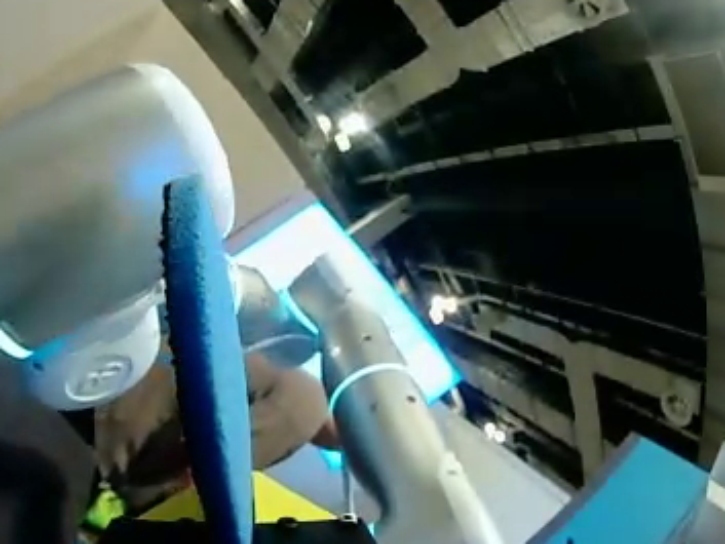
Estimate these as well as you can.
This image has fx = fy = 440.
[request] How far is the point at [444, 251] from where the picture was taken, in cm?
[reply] 661.0 cm
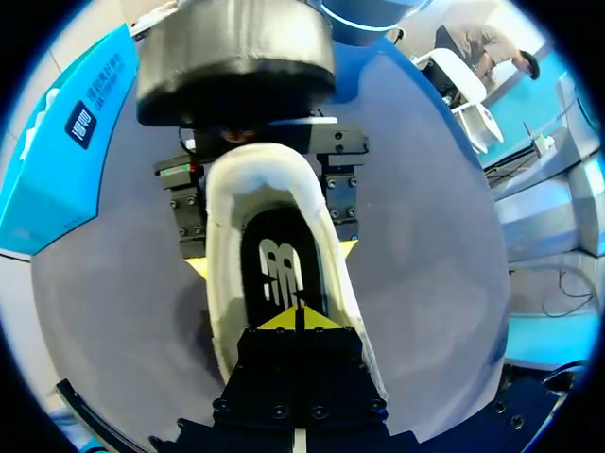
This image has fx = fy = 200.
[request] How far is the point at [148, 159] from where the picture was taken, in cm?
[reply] 17.5 cm
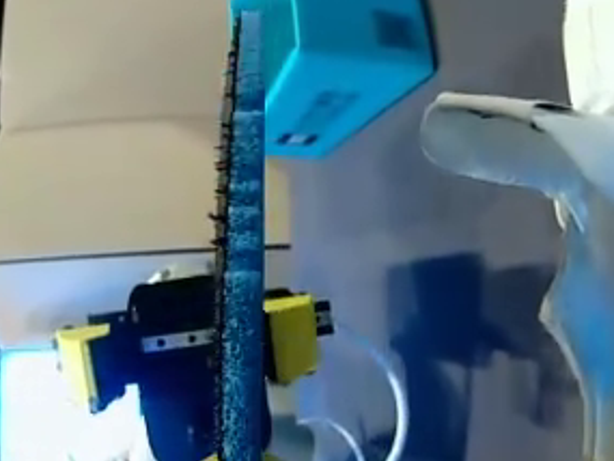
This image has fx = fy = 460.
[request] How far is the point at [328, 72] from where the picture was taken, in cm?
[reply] 42.1 cm
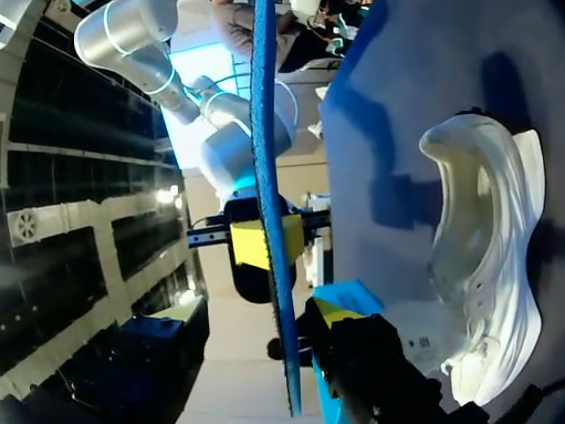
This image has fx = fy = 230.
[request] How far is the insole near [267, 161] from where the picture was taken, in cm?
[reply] 8.0 cm
